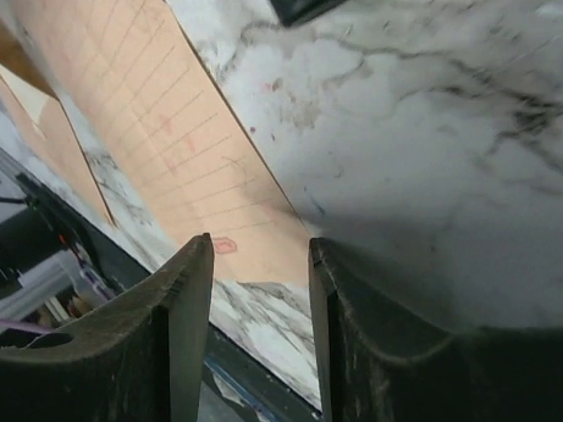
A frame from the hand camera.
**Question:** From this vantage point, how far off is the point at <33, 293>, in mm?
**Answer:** 772 mm

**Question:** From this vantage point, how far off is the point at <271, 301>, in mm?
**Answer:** 209 mm

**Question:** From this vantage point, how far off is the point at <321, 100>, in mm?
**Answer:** 112 mm

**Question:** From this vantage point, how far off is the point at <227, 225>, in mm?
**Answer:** 195 mm

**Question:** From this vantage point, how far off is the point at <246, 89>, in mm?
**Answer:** 131 mm

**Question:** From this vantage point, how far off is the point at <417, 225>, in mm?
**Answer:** 113 mm

